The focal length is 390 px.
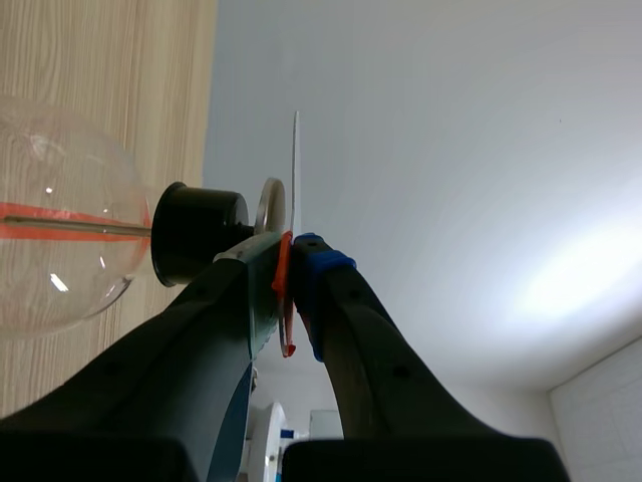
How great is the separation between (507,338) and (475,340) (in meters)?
0.15

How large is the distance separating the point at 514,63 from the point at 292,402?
2240mm

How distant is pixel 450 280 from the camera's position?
5.394ft

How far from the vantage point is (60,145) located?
9.74 inches

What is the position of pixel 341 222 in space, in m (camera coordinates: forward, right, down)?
(1.398, 0.052, -0.057)

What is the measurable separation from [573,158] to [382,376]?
1.29 m

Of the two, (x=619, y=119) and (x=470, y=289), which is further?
(x=470, y=289)

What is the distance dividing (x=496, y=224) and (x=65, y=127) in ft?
4.38

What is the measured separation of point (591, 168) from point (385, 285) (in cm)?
87.2

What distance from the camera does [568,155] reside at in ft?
3.64

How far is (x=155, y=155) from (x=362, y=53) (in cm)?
68.7

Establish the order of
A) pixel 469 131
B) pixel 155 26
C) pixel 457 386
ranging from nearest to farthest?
1. pixel 155 26
2. pixel 469 131
3. pixel 457 386

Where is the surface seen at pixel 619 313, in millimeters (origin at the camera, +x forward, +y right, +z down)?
(1756, 1326, 341)

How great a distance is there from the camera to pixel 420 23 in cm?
86.1

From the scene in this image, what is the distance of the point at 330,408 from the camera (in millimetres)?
2477

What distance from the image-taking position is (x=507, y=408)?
2.52 m

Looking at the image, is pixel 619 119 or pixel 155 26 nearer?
pixel 155 26

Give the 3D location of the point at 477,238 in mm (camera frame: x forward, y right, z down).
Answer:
(1417, 546, 0)

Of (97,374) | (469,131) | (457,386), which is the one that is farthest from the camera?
(457,386)

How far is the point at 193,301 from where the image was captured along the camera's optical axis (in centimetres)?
8.4

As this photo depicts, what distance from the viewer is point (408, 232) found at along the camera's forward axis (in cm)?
141.6

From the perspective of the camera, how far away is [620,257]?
1.45 m
